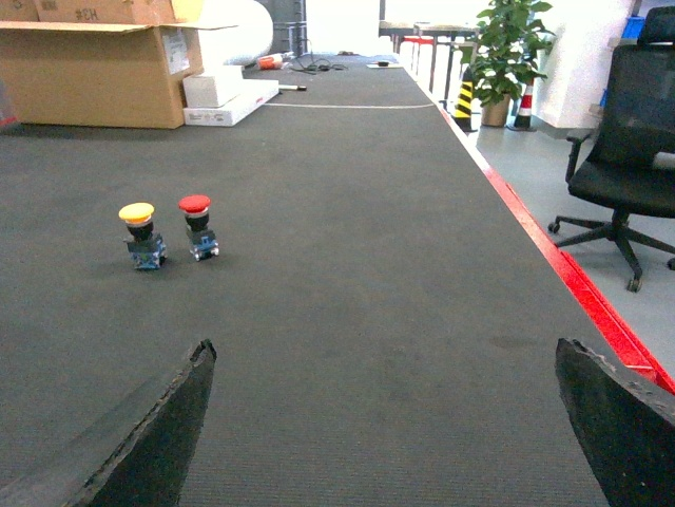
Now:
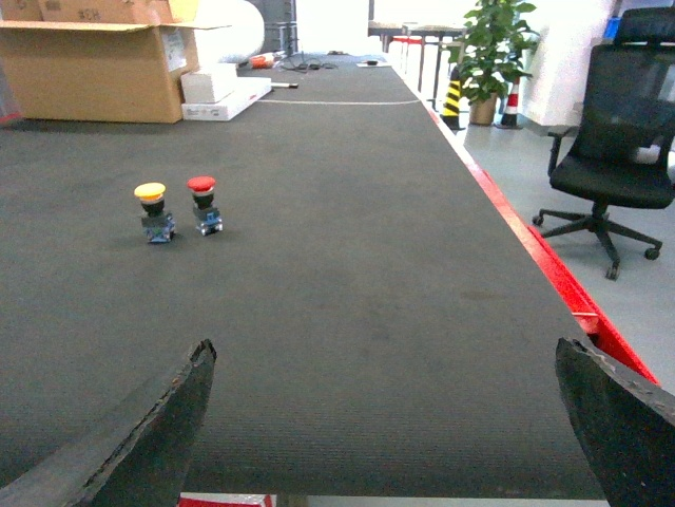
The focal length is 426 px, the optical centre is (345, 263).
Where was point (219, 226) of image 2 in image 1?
[215, 250]
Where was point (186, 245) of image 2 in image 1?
[177, 273]
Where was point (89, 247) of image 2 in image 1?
[69, 274]
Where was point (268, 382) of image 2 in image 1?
[263, 459]
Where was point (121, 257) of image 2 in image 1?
[104, 287]
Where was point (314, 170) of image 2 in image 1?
[322, 182]
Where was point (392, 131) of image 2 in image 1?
[406, 138]
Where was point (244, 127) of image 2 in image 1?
[248, 133]
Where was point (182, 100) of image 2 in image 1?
[184, 105]
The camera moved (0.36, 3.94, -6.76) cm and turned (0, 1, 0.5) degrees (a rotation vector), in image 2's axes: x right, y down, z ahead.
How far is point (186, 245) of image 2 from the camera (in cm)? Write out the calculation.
Same point in image 1: (177, 273)
Lens distortion: small
With the camera's turn undone = (177, 273) rotated by (0, -1, -0.5) degrees = (168, 275)
Disparity in y = 275 - 245 = 30 px
Pixels from centre = 275 - 263 = 12 px
Depth = (focal length × move down - pixels from centre × move ahead) / disparity = (426 × 3.94 - 12 × (-6.76)) / 30 = (1678.44 - (-81.12)) / 30 = 1759.56 / 30 = 58.7 cm
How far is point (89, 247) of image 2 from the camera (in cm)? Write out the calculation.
Same point in image 1: (69, 274)
Lens distortion: small
With the camera's turn undone = (69, 274) rotated by (0, -1, -0.5) degrees = (58, 277)
Disparity in x = 58 - 89 = -31 px
Pixels from centre = 58 - 345 = -287 px
Depth = (focal length × move right - pixels from centre × move ahead) / disparity = (426 × 0.36 - (-287) × (-6.76)) / (-31) = (153.36 - 1940.12) / (-31) = -1786.76 / (-31) = 57.6 cm
